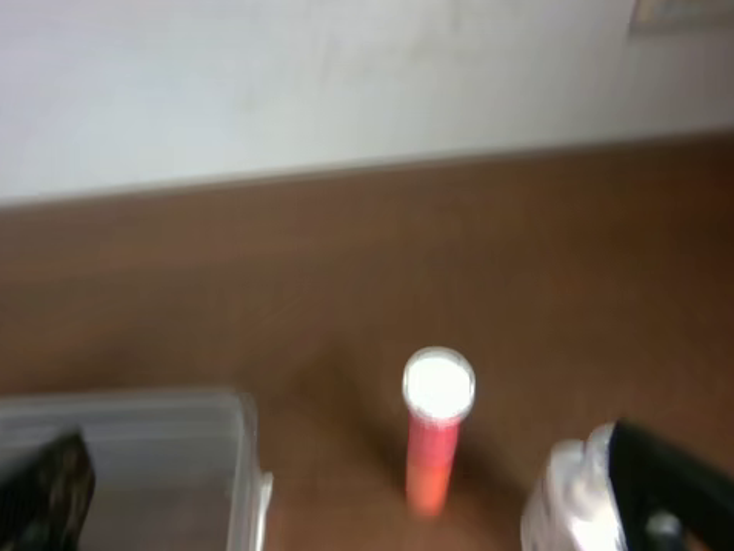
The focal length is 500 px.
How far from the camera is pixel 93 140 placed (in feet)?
1.891

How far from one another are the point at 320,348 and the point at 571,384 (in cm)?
20.6

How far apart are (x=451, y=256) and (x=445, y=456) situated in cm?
27.9

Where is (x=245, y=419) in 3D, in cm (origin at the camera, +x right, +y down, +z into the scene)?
(-7.1, 8.4, 28.6)

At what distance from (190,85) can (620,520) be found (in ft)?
1.898

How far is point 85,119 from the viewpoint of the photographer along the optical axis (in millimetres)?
558

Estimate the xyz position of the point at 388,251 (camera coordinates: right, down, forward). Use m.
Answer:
(0.022, -0.025, 0.534)

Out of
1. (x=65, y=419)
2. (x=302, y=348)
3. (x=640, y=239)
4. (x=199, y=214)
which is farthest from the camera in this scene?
(x=199, y=214)

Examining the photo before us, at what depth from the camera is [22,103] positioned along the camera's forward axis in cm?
53.6

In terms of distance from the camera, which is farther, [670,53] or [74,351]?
[670,53]

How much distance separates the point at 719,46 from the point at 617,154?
0.154 metres

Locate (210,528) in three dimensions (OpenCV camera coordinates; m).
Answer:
(-0.107, 0.172, 0.330)

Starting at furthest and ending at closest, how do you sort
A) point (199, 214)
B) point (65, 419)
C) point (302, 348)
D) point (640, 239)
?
point (199, 214), point (640, 239), point (302, 348), point (65, 419)

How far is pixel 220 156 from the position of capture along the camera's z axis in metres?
0.611

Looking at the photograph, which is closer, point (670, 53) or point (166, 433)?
point (166, 433)

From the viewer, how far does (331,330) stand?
0.456 m

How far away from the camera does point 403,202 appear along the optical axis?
23.50 inches

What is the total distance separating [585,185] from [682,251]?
0.441 ft

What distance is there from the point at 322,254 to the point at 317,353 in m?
0.133

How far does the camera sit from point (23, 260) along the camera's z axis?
0.548 metres

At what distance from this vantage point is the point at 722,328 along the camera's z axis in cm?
44.2

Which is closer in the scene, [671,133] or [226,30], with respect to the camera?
[226,30]

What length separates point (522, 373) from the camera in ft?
1.364
